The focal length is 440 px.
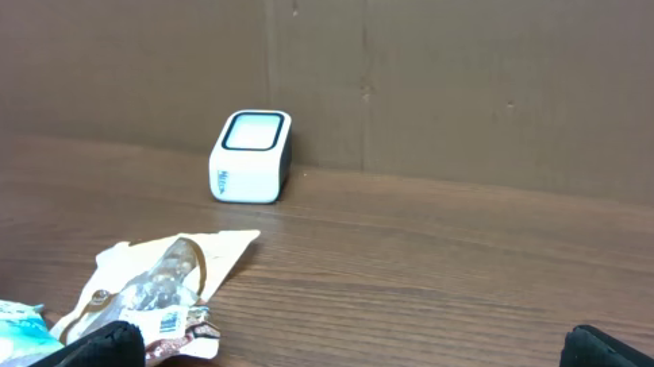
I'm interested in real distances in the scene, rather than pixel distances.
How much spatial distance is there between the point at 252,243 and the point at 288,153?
170 millimetres

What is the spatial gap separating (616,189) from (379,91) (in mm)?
345

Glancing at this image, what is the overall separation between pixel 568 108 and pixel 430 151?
186 millimetres

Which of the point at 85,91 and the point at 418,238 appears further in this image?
the point at 85,91

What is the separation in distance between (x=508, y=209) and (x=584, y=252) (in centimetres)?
10.9

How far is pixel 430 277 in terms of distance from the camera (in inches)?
16.57

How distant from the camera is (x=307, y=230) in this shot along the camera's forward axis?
0.507m

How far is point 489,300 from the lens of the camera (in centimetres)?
38.7

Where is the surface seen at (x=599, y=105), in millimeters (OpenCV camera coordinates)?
(339, -97, 522)

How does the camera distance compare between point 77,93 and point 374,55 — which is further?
point 77,93

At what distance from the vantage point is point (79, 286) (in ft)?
1.393

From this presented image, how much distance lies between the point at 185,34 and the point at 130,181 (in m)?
0.233

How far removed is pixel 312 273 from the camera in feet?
1.421

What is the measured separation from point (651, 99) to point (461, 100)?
22.5 cm

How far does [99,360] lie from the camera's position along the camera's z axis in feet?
0.271

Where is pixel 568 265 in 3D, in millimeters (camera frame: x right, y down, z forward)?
(248, 84, 433)

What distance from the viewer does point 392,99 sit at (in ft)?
1.989

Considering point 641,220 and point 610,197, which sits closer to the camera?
point 641,220

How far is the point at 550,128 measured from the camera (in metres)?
0.552

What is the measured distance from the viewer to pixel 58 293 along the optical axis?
0.414 meters

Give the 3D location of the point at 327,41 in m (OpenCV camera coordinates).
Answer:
(0.002, -0.196, 0.604)

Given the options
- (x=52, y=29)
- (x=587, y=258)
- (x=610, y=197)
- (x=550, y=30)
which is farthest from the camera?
(x=52, y=29)

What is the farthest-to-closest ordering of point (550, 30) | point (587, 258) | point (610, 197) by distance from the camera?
point (610, 197) → point (550, 30) → point (587, 258)
